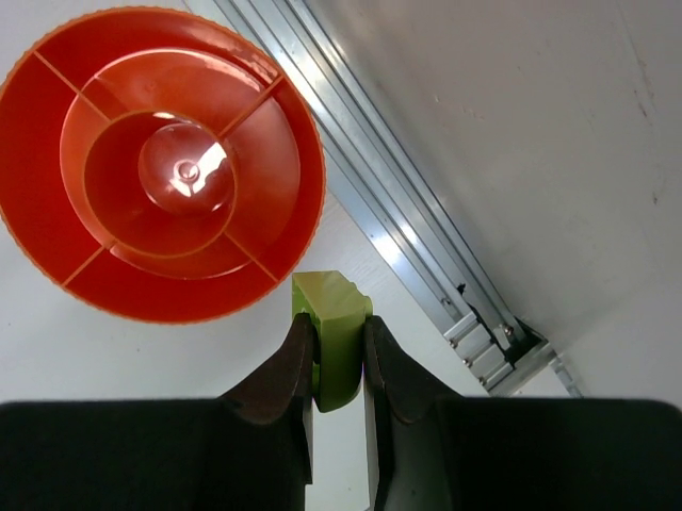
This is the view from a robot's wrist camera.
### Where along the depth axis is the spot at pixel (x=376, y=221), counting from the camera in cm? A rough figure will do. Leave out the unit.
35

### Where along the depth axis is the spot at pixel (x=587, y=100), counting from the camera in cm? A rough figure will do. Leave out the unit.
14

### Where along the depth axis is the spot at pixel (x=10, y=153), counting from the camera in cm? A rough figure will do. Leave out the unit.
19

